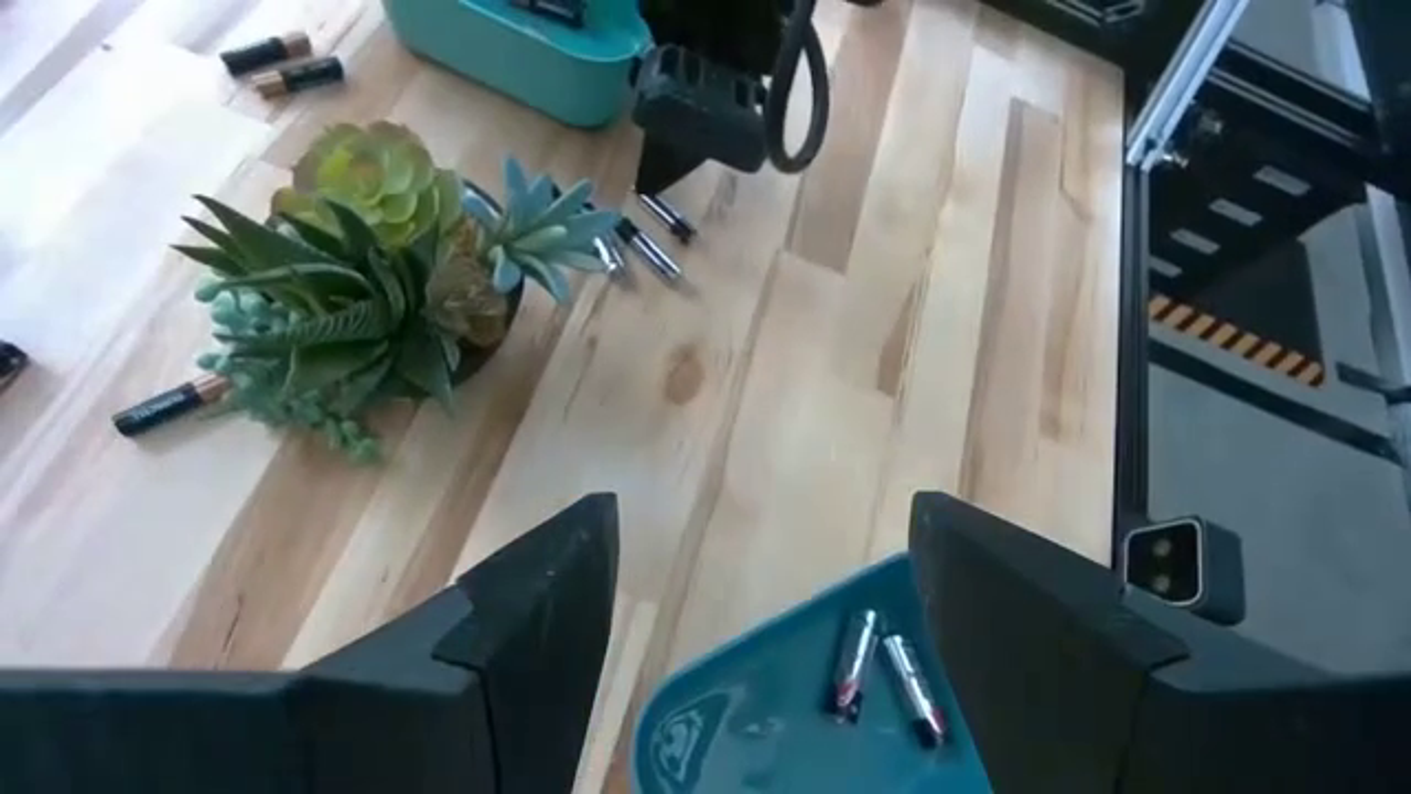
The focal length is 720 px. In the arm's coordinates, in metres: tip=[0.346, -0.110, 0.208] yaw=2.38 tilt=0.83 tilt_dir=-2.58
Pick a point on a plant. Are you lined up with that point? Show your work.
Plant: pixel (336, 314)
Where the gripper would land, going straight down: (604, 669)
Offset right in the picture ≈ -0.107 m
Offset up in the picture ≈ 0.099 m
Picture right, in the arm's axes = (cos(yaw), sin(yaw)) = (cos(2.38), sin(2.38)) = (-0.724, 0.690)
Picture up, in the arm's axes = (-sin(yaw), cos(yaw)) = (-0.690, -0.724)
Move = offset right × picture right + offset up × picture up = -0.107 × (-0.724, 0.690) + 0.099 × (-0.690, -0.724) = (0.009, -0.146) m
Goal = tip + move = (0.346, -0.110) + (0.009, -0.146) = (0.355, -0.256) m
Distance to move = √(0.009² + (-0.146)²) = 0.146 m
Lined up (within 0.02 m)? 0.146 ≥ 0.02, so no
